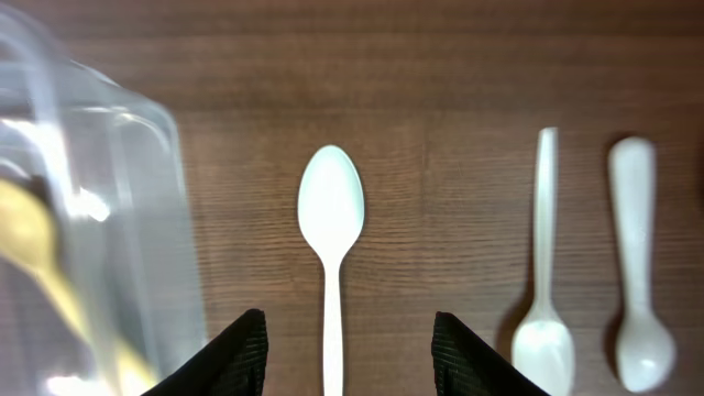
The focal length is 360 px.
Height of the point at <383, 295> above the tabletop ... 0.0 cm
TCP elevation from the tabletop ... 11.1 cm
